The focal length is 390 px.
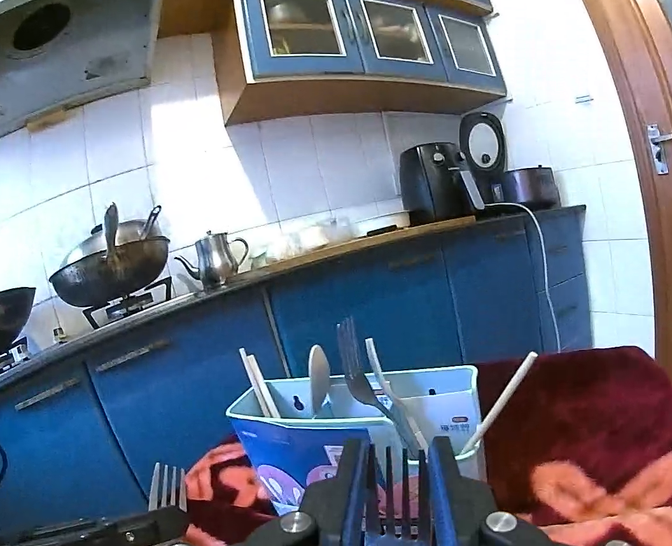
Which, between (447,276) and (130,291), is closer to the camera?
(130,291)

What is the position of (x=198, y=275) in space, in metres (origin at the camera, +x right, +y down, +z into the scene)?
(-0.411, -0.004, 1.124)

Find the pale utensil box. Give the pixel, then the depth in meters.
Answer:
[445,398], 0.266 meters

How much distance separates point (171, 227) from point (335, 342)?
684 mm

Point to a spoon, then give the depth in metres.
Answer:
[319,375], 0.289 metres

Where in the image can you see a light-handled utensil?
(378, 369)

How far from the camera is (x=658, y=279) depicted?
1.03 m

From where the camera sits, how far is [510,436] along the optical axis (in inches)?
12.79

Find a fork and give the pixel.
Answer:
(168, 483)

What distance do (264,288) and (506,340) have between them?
0.74 m

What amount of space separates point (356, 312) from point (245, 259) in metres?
0.49

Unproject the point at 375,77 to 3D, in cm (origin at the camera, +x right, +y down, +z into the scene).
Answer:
(10.1, -63.6, 114.6)

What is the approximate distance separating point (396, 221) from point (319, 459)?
3.404 feet

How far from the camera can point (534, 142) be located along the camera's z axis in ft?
4.66

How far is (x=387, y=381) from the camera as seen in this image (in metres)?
0.28

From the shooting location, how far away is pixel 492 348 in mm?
1049

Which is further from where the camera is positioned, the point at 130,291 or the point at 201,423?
the point at 130,291

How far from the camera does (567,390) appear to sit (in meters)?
0.37

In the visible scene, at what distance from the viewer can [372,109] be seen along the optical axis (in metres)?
1.47

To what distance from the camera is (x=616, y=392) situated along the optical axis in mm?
324

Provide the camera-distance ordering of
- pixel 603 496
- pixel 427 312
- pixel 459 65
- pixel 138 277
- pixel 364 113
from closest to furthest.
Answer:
pixel 603 496 → pixel 138 277 → pixel 427 312 → pixel 459 65 → pixel 364 113

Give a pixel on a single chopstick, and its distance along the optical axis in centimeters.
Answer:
[505,394], 19.6 centimeters
